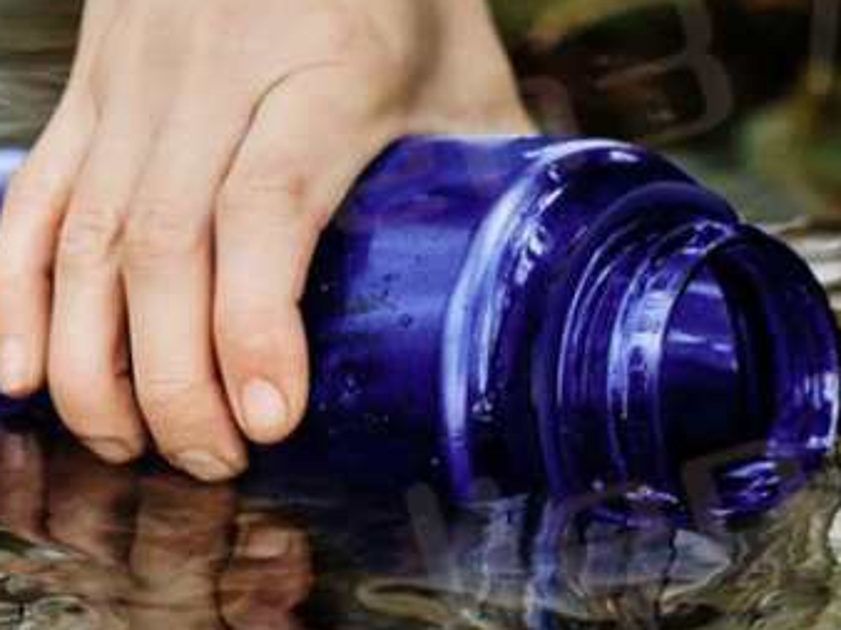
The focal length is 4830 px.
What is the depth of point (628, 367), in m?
0.964
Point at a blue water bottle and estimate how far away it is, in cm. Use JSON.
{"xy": [414, 324], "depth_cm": 97.8}
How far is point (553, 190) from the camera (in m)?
0.979
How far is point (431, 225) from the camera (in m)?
0.988
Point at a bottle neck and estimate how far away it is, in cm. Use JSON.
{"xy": [695, 369], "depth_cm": 102.7}
